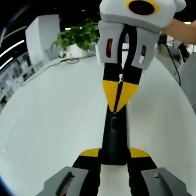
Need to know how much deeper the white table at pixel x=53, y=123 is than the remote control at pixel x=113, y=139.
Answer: 63 mm
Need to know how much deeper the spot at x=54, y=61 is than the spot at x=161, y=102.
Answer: 726 mm
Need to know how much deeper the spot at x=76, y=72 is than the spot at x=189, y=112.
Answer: 275 mm
